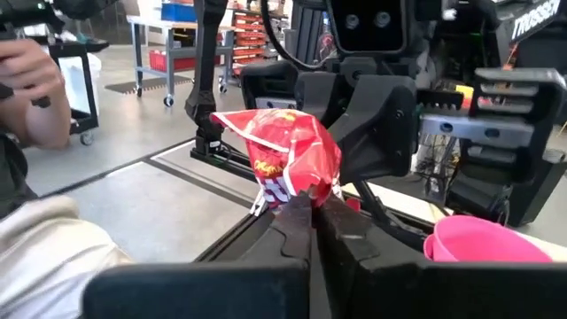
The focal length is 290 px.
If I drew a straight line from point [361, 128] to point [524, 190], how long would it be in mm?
around 2542 mm
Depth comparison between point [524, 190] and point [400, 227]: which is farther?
point [524, 190]
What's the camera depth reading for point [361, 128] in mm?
around 146 mm
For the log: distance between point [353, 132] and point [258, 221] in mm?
around 443 mm
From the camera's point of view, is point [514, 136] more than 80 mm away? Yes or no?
yes
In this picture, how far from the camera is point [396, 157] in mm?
around 163 mm
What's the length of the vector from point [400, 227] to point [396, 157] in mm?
around 450 mm
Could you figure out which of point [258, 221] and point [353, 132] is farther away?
point [258, 221]
